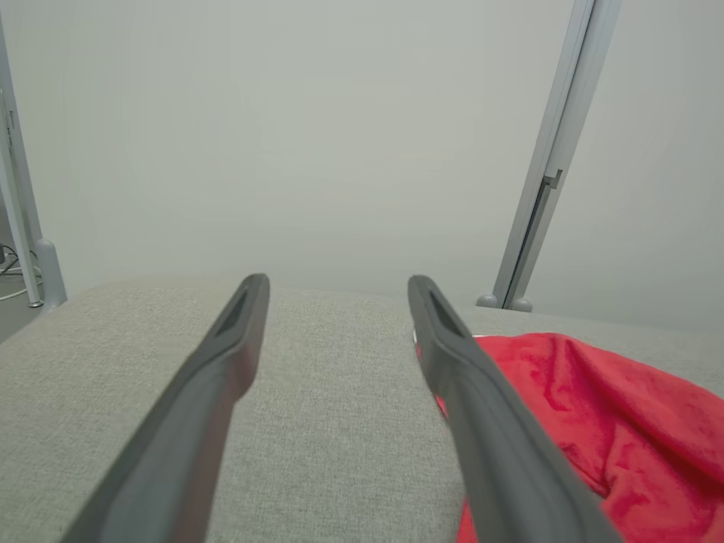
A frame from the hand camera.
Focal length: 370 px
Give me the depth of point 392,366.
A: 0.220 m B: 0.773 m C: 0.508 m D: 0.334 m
D

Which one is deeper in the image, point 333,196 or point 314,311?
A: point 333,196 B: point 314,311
A

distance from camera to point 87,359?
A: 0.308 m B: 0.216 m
A

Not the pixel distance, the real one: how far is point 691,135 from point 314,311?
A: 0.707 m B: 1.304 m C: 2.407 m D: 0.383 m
A

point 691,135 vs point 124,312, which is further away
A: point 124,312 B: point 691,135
B

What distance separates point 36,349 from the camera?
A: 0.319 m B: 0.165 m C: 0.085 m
A

